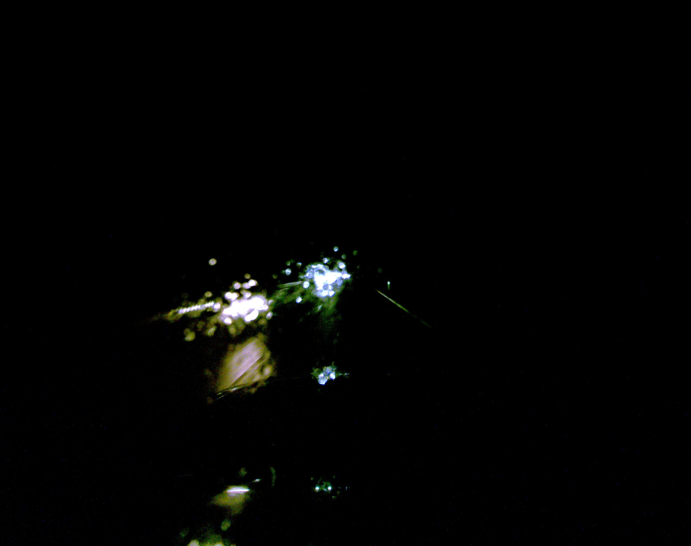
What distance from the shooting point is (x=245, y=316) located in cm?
799

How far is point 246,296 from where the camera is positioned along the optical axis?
819cm

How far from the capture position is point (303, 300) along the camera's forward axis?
15.5m

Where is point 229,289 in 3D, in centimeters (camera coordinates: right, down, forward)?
(-374, 56, 802)

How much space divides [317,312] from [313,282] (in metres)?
24.3

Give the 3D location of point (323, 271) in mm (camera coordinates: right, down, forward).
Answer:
(-3591, -15, 34469)

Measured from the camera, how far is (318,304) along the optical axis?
41.8 feet

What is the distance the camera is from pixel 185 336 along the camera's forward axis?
659cm

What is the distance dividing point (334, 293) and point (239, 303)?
11644mm

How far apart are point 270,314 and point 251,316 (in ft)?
3.44

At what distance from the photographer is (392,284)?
2370cm

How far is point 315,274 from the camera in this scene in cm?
3408

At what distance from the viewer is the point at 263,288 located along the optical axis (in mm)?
8939

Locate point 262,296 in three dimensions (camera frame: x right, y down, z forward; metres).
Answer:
(-2.89, 0.83, 8.48)

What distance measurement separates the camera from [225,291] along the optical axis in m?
8.03
